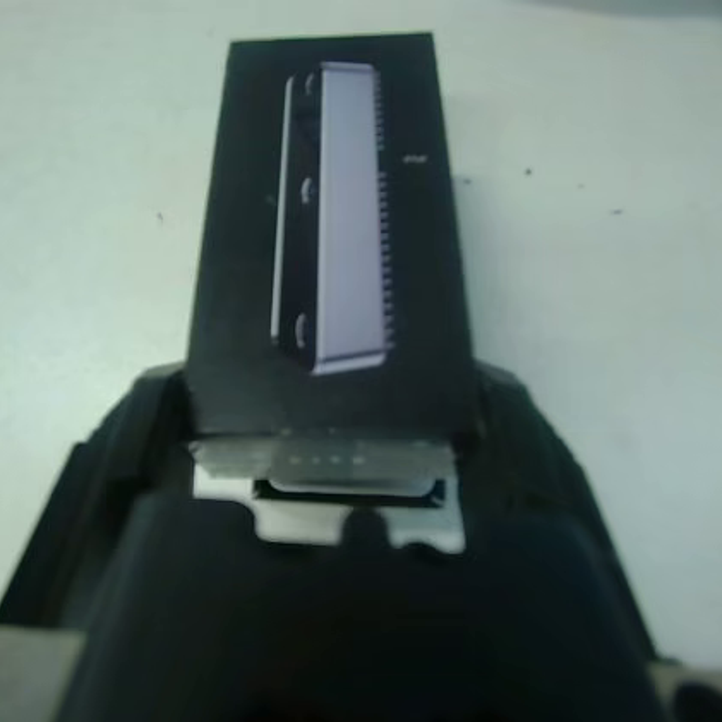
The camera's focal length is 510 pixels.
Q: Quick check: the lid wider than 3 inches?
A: No
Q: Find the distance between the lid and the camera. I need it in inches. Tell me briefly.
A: The lid appears at a camera distance of 4.1 inches.
